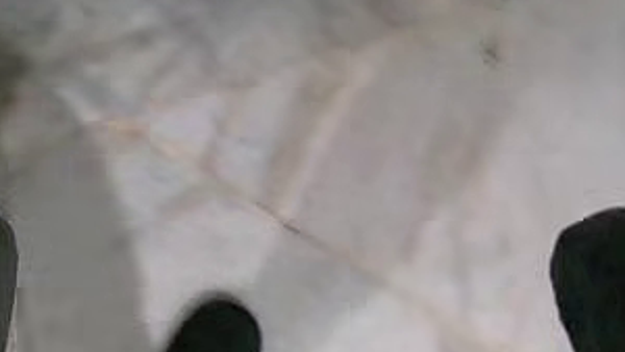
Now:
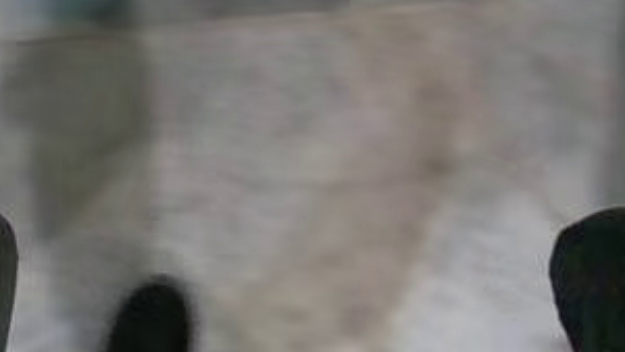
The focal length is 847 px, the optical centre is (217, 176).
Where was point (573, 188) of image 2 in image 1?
out of view
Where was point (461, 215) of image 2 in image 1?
out of view
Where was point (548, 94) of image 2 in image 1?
out of view
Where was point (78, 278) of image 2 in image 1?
out of view
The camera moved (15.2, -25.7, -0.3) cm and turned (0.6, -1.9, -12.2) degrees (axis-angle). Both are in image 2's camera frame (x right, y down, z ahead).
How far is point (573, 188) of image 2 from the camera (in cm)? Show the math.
Same point in image 1: out of view, so can't triangulate
Estimated depth ~ 65.0 cm
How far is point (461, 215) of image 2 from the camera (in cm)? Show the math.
Same point in image 1: out of view, so can't triangulate
Estimated depth ~ 64.8 cm
